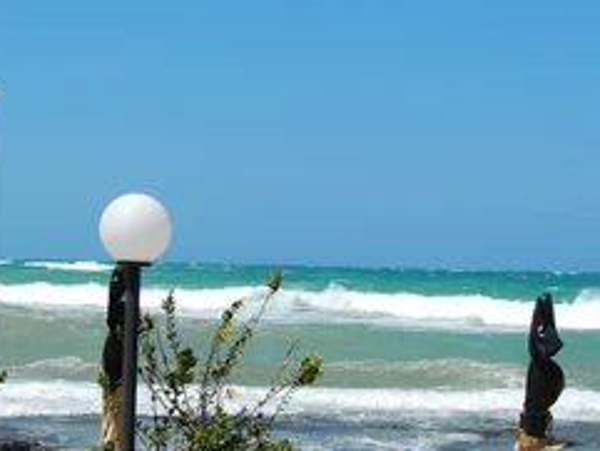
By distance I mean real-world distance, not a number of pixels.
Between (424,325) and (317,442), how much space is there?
19056 millimetres

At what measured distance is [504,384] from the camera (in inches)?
1019

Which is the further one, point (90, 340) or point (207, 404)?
point (90, 340)

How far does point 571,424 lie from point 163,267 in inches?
1497

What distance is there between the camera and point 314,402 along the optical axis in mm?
22874

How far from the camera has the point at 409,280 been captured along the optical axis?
52786mm

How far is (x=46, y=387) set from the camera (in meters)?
23.7

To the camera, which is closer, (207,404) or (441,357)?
(207,404)

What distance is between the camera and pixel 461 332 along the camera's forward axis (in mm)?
35368

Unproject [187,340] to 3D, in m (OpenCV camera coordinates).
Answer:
(-2.21, 2.26, 32.53)

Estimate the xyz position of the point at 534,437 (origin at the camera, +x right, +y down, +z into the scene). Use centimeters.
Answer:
(131, 119, 927)

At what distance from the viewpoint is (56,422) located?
1916cm

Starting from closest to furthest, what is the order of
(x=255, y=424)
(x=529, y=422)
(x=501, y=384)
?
1. (x=255, y=424)
2. (x=529, y=422)
3. (x=501, y=384)

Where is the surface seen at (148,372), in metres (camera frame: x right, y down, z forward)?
(-0.72, 0.70, 7.81)

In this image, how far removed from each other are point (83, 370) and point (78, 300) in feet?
44.7

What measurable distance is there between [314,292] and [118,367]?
3311 cm

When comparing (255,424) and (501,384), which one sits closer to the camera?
(255,424)

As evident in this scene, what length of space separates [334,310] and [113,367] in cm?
3098

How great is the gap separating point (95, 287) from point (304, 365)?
35.6 metres

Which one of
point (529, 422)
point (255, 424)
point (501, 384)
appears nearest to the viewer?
point (255, 424)

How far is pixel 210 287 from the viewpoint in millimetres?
46371

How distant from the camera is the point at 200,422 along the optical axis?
7322 mm

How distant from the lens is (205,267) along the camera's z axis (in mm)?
61317
